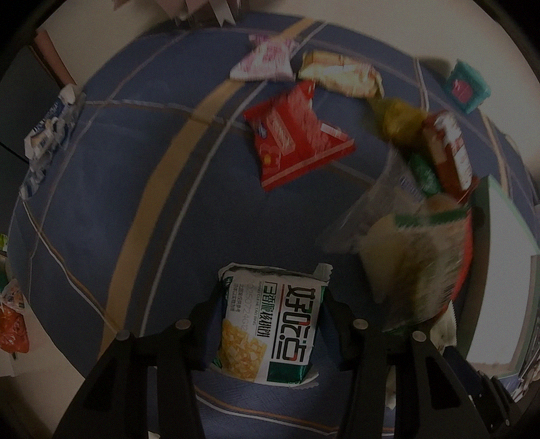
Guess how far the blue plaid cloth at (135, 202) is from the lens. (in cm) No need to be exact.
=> Roughly 15 centimetres.
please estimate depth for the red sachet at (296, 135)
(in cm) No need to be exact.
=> That's 13 centimetres.
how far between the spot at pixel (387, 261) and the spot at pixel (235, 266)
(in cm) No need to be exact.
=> Somewhere around 9 centimetres.
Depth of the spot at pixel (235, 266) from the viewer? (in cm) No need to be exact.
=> The camera is 11 centimetres from the spot at pixel (235, 266).
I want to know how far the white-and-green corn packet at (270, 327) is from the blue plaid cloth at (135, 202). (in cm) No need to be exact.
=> 15 centimetres or so.
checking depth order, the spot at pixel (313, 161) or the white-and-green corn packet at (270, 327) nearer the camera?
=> The white-and-green corn packet at (270, 327) is nearer the lens.
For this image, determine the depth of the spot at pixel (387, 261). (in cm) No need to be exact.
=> 11 centimetres or so.
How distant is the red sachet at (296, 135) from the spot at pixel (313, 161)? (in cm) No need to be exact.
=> Around 2 centimetres, point to point.
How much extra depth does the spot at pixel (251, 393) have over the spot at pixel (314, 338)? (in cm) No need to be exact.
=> 3 centimetres more distance.
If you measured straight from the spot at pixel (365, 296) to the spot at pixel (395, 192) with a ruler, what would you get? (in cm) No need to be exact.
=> roughly 8 centimetres
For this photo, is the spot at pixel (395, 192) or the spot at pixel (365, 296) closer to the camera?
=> That's the spot at pixel (395, 192).
